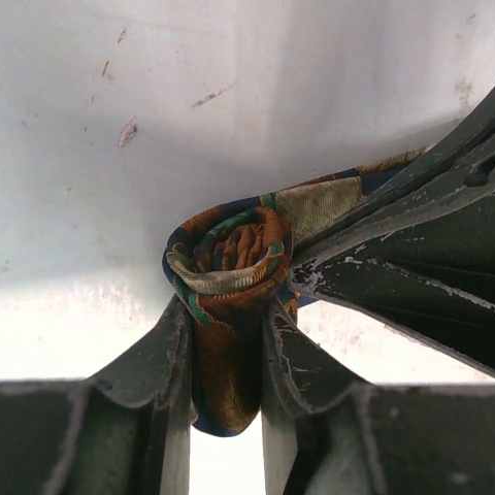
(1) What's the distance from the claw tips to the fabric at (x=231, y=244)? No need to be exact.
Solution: I'd put it at 20 mm.
